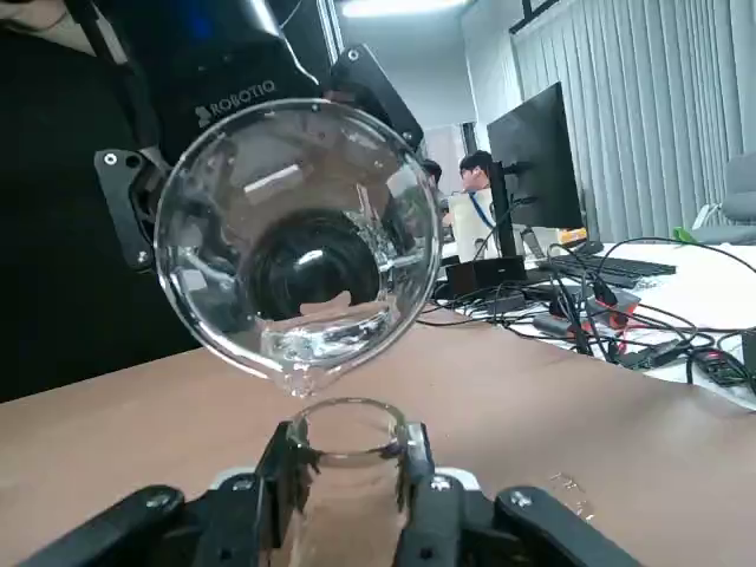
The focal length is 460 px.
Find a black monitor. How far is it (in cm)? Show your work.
Location: (538, 155)
Opposite edges: (523, 103), (544, 227)
Apparent size = √((544 - 523)² + (227 - 103)²) = 126 px
True size ≈ 31.9 cm
Depth = focal length × true size / apparent size = 460 × 31.9 / 126 = 116.5 cm
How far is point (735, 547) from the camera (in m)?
0.304
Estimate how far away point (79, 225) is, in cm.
117.8
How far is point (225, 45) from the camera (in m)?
0.202
